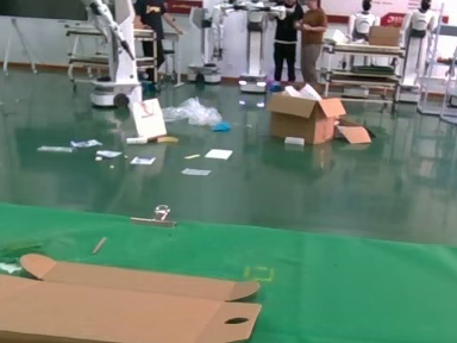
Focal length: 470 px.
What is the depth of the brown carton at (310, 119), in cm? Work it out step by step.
Physical size ≈ 59.8 cm
Endpoints: (270, 116), (334, 122)
Size in the image = √((334 - 270)² + (122 - 116)²) = 64 px
Depth = focal length × physical size / size in the image = 470 × 59.8 / 64 = 439.2 cm
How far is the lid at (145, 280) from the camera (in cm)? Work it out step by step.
Physical size ≈ 29.4 cm
Endpoints: (22, 265), (252, 294)
Size in the image = √((252 - 22)² + (294 - 265)²) = 232 px
Depth = focal length × physical size / size in the image = 470 × 29.4 / 232 = 59.6 cm
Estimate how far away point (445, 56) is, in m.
5.431
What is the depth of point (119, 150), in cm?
366.6
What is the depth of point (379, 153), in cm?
403.3
